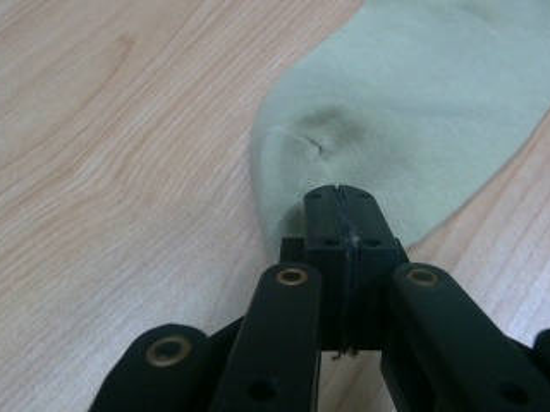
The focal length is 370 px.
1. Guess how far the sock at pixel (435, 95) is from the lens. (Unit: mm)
128
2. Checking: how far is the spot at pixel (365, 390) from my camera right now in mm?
95
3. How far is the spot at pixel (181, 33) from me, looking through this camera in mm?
154
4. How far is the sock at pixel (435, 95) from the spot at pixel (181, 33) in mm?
103
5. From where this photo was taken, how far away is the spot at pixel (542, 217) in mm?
107
